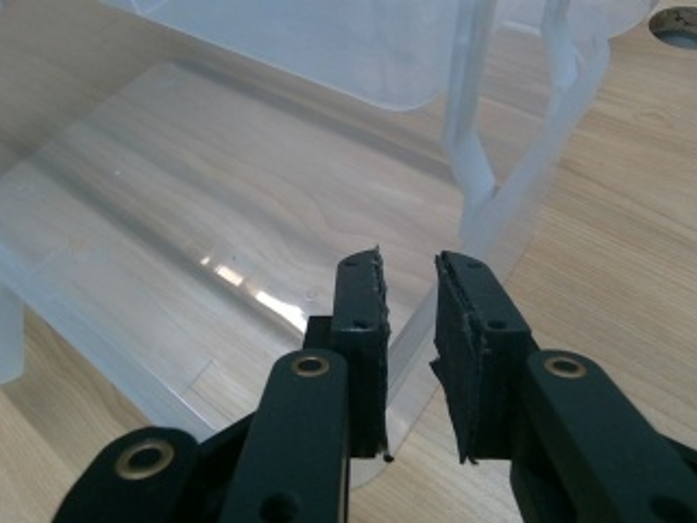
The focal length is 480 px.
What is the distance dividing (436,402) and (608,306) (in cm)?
9.0

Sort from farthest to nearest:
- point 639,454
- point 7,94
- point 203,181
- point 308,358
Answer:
point 7,94 > point 203,181 > point 308,358 > point 639,454

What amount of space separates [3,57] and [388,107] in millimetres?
340

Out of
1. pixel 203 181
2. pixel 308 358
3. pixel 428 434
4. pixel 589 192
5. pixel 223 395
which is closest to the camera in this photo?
pixel 308 358

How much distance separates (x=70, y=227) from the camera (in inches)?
11.19

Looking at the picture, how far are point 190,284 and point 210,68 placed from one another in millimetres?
188

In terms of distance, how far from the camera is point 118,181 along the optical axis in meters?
0.300

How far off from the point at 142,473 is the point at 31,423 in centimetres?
20.9

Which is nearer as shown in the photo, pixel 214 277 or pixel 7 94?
pixel 214 277

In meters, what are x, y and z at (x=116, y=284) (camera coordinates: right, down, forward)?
(-0.123, 0.012, 0.256)

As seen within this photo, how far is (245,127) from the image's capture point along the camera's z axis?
31.1cm

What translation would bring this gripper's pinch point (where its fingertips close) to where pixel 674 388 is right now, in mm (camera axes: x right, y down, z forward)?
(118, 45, 73)

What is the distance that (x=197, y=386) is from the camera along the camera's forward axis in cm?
21.7

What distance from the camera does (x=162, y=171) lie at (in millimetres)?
300

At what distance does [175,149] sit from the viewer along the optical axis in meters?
0.309

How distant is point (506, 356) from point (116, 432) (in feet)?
0.646

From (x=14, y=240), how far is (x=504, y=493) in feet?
0.970

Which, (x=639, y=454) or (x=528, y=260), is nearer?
(x=639, y=454)

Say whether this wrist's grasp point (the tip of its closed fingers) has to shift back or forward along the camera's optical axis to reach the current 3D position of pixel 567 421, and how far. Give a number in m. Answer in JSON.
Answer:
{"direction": "back", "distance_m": 0.055}

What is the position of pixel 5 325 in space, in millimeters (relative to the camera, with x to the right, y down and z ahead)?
(-119, 22, 168)

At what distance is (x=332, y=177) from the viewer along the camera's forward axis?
276 mm

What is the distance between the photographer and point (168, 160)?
305 mm

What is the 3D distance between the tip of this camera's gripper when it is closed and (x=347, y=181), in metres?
0.169

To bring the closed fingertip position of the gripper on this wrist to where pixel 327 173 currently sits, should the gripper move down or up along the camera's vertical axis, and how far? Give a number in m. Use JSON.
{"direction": "up", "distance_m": 0.058}

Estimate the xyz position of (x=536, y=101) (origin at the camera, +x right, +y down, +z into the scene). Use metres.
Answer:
(0.116, -0.099, 0.285)

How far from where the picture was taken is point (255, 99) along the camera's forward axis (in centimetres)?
32.6

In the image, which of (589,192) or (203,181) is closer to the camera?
(589,192)
